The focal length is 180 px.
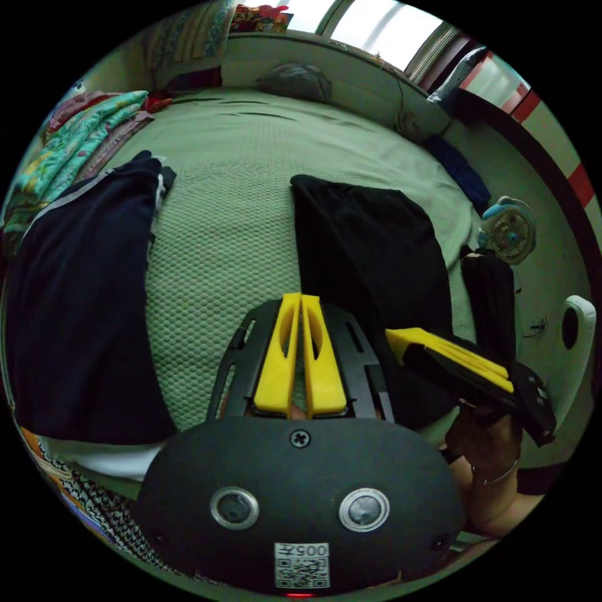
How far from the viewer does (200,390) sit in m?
0.14

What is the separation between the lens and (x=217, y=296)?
0.517ft

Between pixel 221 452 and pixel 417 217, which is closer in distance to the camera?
pixel 221 452

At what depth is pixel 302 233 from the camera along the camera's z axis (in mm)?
204

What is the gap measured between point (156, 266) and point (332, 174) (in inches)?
12.50

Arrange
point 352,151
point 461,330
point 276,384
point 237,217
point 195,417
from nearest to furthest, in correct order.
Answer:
point 276,384, point 195,417, point 237,217, point 461,330, point 352,151

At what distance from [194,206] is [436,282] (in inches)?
15.16

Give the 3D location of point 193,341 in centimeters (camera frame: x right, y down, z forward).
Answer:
(-10.1, 3.3, 14.2)

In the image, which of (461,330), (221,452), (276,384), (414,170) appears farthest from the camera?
(414,170)

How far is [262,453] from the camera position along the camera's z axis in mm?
43

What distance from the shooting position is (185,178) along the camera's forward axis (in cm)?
18.8

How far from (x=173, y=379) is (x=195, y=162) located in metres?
0.32

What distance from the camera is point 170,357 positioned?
0.13 metres

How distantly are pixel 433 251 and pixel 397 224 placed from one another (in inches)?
3.52

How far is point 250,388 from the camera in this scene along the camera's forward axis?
0.217 ft

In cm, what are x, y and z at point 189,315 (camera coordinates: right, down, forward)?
(-10.8, 0.9, 14.6)

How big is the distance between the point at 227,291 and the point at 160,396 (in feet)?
0.37

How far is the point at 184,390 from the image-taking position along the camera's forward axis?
131mm

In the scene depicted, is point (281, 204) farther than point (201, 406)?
Yes

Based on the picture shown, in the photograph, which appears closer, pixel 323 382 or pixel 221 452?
pixel 221 452

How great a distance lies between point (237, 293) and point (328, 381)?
0.418 feet

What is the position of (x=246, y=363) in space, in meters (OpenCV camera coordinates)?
(-0.026, 0.026, 0.076)

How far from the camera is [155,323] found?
13.4 cm
